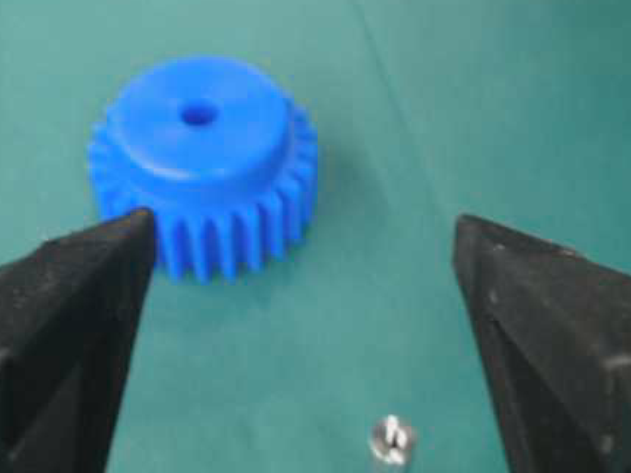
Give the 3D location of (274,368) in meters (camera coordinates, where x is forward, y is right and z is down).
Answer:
(0.306, -0.013, 0.042)

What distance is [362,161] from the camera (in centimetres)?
36.5

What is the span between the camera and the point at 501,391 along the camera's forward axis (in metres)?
0.142

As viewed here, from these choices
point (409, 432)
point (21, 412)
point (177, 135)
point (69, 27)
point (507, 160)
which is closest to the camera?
point (21, 412)

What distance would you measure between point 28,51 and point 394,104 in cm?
15.9

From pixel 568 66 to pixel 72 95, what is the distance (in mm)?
208

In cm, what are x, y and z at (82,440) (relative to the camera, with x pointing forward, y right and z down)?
(12.7, -3.1, 2.7)

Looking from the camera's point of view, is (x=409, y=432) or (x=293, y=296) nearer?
(x=409, y=432)

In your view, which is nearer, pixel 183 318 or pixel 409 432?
pixel 409 432

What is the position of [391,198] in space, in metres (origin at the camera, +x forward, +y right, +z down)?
(0.353, 0.028, -0.014)

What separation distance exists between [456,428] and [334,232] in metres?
0.086

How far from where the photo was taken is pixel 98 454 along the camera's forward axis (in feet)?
0.443

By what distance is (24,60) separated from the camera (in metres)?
0.402

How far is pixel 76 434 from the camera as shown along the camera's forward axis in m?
0.125

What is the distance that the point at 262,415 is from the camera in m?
0.296

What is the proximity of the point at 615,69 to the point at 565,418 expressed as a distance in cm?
30.9

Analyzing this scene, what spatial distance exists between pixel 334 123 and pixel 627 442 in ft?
0.968

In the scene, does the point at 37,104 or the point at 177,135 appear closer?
the point at 177,135

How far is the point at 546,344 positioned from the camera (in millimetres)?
116

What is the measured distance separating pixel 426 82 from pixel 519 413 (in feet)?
0.901

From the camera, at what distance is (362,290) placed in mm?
326

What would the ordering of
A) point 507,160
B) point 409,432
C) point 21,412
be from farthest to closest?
1. point 507,160
2. point 409,432
3. point 21,412

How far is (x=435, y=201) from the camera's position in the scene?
35.2 cm
